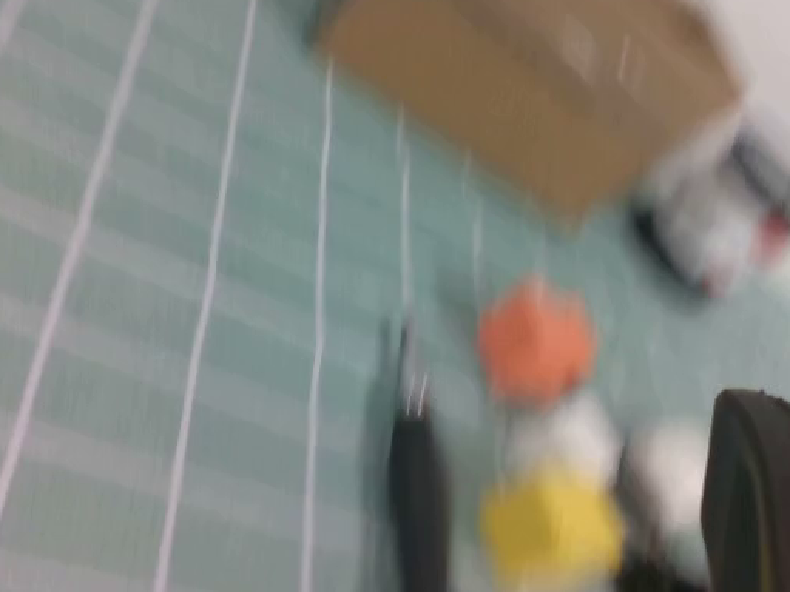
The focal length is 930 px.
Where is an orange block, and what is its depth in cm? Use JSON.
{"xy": [534, 336], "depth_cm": 40.2}
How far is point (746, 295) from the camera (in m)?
0.713
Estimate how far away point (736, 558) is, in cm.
10.3
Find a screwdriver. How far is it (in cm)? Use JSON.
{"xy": [417, 495], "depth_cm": 33.1}
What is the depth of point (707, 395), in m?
0.569
